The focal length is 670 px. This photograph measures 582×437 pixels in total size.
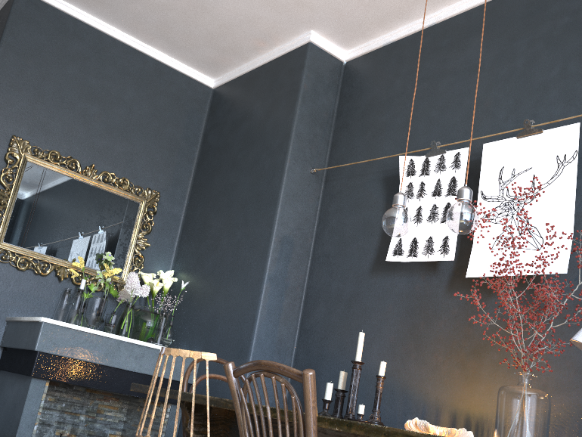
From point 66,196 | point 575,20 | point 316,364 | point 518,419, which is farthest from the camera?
point 66,196

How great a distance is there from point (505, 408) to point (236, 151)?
2.61 meters

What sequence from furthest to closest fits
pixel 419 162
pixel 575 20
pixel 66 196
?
pixel 66 196 > pixel 419 162 > pixel 575 20

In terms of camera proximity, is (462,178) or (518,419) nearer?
(518,419)

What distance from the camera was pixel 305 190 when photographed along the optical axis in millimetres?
4011

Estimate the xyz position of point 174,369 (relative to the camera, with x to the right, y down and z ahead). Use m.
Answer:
(-0.67, 0.88, 3.86)

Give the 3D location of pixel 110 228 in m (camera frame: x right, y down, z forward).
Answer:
(-1.18, 0.07, 4.33)

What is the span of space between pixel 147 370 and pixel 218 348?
16.6 inches

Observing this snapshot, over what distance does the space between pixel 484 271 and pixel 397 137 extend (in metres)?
1.12

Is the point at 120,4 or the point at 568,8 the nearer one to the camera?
the point at 568,8

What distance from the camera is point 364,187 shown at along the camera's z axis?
3808mm

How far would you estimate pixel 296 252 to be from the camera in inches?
154

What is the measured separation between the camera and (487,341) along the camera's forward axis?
2.89m

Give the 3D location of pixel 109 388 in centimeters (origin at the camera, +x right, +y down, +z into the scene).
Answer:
(-99, 93, 362)

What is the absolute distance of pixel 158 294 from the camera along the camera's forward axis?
452cm

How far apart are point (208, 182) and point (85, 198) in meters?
0.84

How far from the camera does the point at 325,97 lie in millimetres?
4208

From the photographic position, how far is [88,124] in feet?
14.2

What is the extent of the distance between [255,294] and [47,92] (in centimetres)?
186

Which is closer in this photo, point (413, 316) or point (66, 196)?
point (413, 316)

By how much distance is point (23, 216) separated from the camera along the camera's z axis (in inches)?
157

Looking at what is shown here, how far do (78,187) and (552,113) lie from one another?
280 centimetres

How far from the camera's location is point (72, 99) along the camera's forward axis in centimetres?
429
